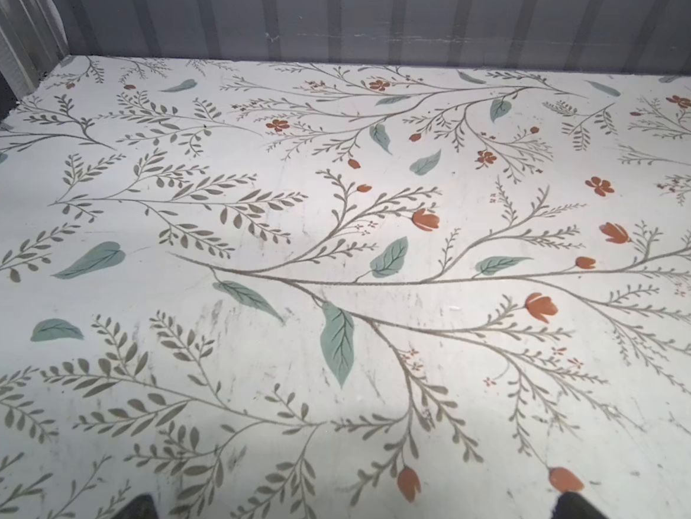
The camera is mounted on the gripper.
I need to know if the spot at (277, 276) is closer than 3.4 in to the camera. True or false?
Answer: false
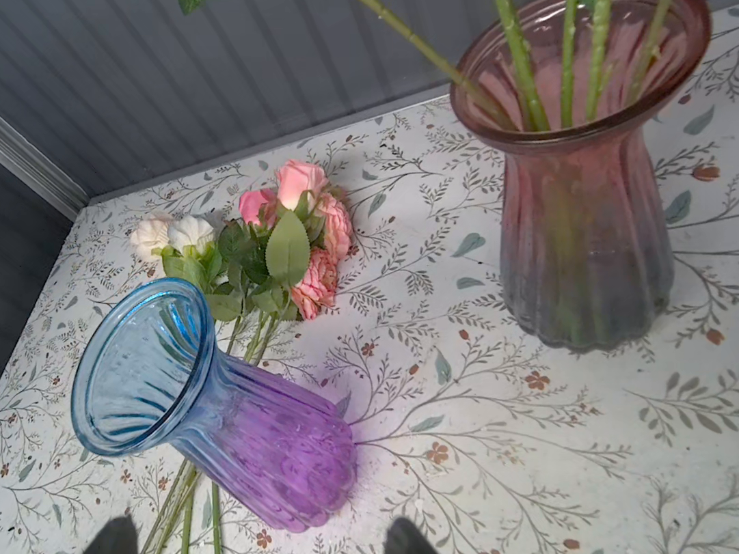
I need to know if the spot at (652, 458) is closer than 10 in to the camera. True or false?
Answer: false
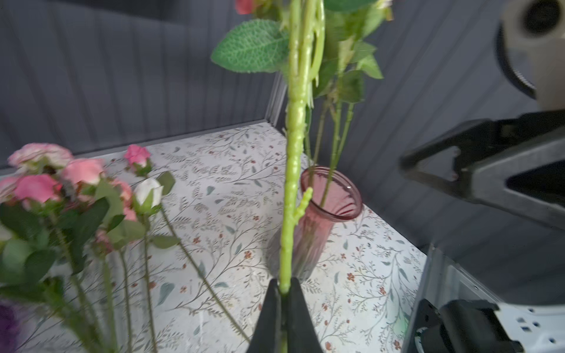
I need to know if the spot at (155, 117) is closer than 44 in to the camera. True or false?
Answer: true
